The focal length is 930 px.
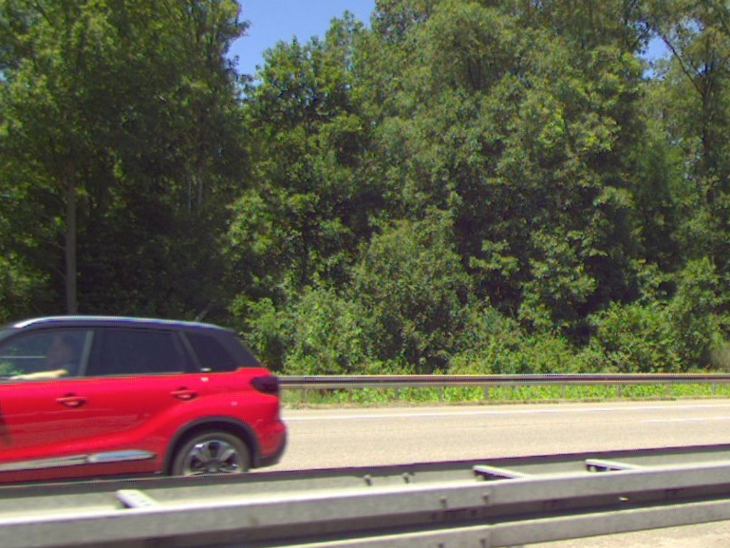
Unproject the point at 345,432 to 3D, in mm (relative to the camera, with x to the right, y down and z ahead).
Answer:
(-164, 1402, 8606)

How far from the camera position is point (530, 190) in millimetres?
55471

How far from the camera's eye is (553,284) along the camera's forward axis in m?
46.1

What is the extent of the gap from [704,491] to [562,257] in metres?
44.9

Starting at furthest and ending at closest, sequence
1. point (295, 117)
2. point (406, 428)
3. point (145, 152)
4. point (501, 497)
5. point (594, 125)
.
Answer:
point (295, 117) > point (145, 152) > point (594, 125) > point (406, 428) > point (501, 497)

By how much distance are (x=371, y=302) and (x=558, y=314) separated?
9.61 meters

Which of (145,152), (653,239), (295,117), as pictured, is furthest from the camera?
(653,239)

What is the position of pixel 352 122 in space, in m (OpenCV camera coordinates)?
(-0.56, -8.09, 53.00)

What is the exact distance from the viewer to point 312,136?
56197 mm

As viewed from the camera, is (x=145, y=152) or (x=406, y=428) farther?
(x=145, y=152)

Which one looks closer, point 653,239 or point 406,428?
point 406,428

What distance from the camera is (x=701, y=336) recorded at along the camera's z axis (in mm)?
49965

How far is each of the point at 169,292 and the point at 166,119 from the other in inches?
393

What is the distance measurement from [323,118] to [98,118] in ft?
45.4

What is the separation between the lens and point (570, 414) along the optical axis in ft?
60.1

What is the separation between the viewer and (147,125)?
44931 mm

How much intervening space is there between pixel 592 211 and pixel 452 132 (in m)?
8.35

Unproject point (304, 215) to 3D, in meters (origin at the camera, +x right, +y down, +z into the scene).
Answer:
(-3.37, -3.21, 54.79)

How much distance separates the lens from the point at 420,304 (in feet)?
143

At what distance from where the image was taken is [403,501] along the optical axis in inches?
160

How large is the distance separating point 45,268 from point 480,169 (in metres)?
22.2

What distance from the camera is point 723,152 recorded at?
5875cm

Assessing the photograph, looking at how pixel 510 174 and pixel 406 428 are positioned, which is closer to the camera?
pixel 406 428
